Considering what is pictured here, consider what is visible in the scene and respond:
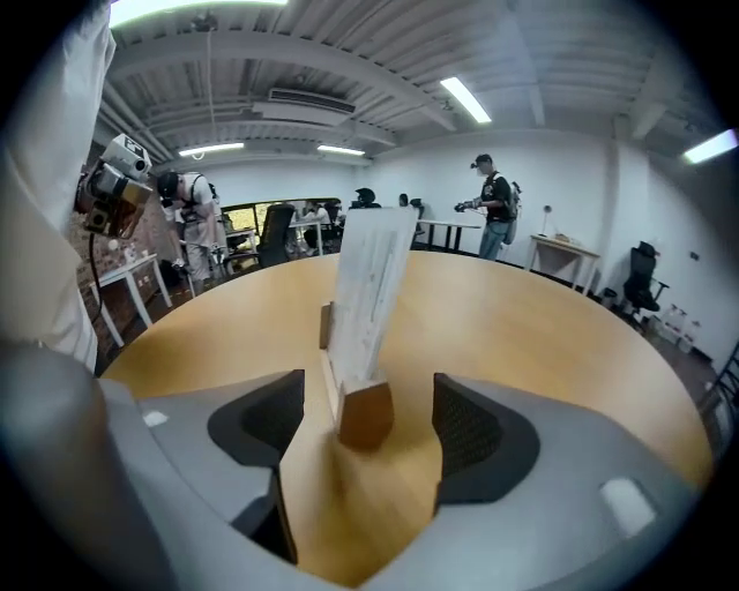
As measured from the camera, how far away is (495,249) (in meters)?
1.918

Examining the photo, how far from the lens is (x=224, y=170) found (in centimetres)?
336.2

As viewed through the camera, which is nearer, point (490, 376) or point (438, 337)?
point (490, 376)

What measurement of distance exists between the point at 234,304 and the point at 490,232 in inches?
97.64

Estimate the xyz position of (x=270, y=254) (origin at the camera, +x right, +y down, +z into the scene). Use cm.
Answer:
(-84.0, -31.7, 136.4)

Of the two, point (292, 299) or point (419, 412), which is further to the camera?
point (292, 299)

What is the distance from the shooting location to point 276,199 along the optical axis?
15.086ft

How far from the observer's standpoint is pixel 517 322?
0.793 feet

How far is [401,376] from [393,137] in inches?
220.54

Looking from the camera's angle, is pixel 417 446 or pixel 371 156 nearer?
pixel 417 446

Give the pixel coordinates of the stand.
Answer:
[366,416]

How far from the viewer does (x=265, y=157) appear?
11.474 feet

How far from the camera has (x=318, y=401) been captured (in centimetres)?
14.6

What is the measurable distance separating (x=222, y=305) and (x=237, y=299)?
3.3 centimetres

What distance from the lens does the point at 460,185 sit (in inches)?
128.67

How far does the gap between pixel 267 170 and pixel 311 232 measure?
2.717 meters

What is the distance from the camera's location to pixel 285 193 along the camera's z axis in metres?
4.665

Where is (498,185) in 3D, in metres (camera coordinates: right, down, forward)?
(1.490, -1.228, 1.556)
